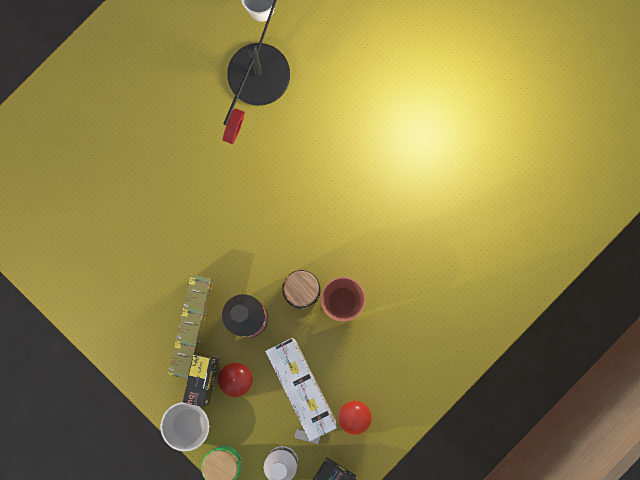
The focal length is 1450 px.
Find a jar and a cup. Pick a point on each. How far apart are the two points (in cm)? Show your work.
Jar: pixel (301, 289), depth ≈ 271.3 cm
Cup: pixel (184, 426), depth ≈ 278.5 cm
Difference across the image ≈ 34.7 cm
Depth difference = 278.5 − 271.3 = 7.2 cm
Distance = √(difference across the image² + depth difference²) = √(34.7² + 7.2²) = 35.4 cm
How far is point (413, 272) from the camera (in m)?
2.810
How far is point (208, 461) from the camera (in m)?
2.671
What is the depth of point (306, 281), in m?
2.714
